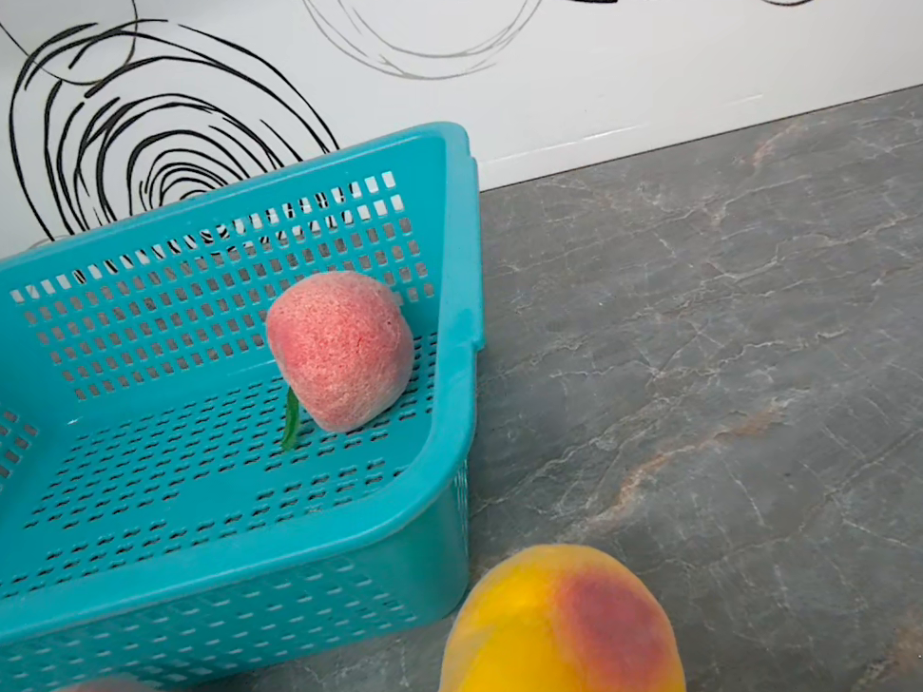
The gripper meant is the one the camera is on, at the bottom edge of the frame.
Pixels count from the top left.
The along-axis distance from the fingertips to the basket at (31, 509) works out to 0.223 meters.
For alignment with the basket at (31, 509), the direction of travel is left.
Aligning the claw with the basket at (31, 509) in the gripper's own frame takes 0.303 meters to the left and 0.177 meters down.
